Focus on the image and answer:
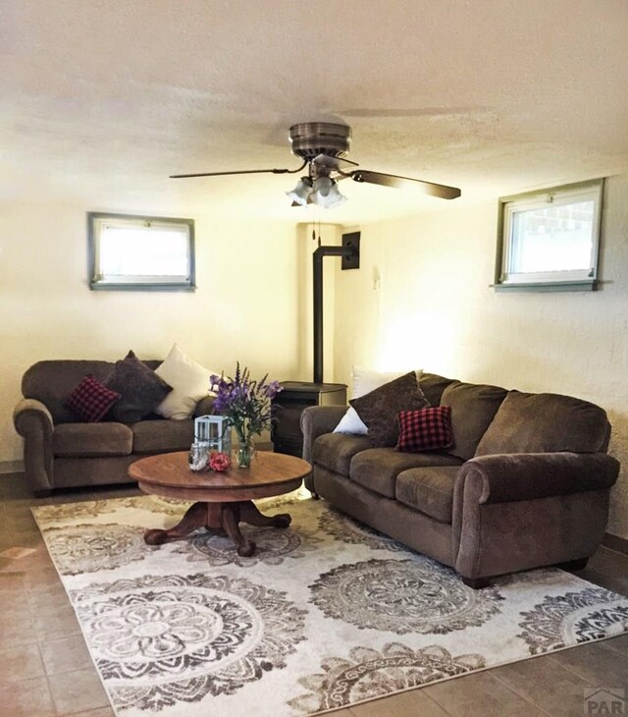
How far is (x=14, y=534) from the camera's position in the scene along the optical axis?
4.09 metres

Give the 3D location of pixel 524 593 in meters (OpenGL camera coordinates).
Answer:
(1.04, -1.16, -3.34)

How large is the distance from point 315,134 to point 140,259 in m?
3.39

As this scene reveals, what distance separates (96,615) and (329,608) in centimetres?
104

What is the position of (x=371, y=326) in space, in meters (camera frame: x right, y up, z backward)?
(0.54, 0.30, -6.39)

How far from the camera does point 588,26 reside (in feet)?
6.46

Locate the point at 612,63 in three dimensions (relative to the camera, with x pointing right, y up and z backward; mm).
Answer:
(998, 985, -2258)

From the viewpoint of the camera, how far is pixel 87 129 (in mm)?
3174

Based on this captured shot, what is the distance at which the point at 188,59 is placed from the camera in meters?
2.26

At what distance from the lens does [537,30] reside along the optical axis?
201cm

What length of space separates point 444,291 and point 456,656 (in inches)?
129

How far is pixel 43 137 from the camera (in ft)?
11.0

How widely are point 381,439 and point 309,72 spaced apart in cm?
267

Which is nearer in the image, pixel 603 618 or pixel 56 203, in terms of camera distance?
pixel 603 618

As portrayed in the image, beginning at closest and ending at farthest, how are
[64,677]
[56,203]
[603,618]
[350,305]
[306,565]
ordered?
[64,677]
[603,618]
[306,565]
[56,203]
[350,305]

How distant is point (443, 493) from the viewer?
349 cm

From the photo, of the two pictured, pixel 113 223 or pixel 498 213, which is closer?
pixel 498 213

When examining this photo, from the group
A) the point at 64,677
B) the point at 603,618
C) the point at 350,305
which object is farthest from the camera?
the point at 350,305

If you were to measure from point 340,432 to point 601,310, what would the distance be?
1.90m

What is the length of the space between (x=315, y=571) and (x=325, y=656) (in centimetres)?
88

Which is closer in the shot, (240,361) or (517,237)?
(517,237)

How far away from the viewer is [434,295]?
5.55 metres

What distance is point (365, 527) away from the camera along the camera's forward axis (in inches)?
169
